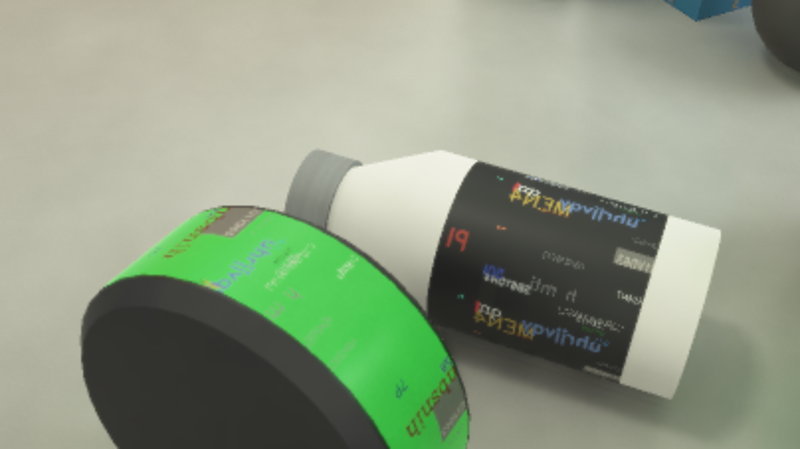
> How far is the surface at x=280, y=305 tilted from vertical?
76 degrees
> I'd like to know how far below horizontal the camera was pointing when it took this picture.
41 degrees
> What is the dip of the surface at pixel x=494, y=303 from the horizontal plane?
80 degrees
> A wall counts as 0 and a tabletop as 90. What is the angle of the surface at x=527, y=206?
80 degrees
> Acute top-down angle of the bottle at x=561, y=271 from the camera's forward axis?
71 degrees
